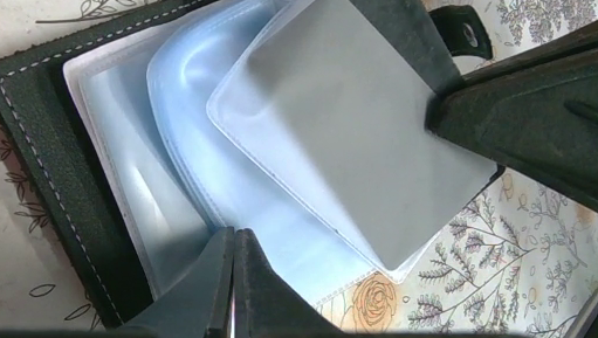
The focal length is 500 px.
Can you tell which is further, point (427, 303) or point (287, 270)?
point (427, 303)

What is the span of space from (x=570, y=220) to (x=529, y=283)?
0.216 ft

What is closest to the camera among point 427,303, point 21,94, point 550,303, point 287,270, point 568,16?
point 21,94

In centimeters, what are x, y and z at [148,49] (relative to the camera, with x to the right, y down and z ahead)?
(-3.9, -3.1, 12.6)

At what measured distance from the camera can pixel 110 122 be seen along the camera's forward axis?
0.118 metres

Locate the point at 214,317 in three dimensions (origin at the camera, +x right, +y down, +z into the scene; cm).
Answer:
(-1.4, 2.4, 8.0)

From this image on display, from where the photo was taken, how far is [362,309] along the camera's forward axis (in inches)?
7.80

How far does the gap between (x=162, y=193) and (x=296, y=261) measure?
0.049m

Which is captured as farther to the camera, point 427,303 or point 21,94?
point 427,303

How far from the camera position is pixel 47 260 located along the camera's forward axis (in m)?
0.118

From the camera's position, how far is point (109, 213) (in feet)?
0.394

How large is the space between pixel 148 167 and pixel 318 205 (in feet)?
0.167

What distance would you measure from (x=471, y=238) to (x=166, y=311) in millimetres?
201

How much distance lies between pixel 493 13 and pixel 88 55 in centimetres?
22.5

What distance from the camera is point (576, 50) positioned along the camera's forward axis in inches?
6.15

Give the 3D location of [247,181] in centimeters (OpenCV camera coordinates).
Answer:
(-1.5, 0.4, 14.1)

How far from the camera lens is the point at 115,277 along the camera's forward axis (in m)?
0.123

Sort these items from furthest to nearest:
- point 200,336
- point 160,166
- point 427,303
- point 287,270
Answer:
point 427,303, point 287,270, point 160,166, point 200,336

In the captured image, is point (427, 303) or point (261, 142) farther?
point (427, 303)

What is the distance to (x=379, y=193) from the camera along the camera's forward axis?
15.7 centimetres

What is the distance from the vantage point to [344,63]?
14.2cm

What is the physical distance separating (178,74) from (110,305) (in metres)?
0.062

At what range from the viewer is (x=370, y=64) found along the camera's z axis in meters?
0.146
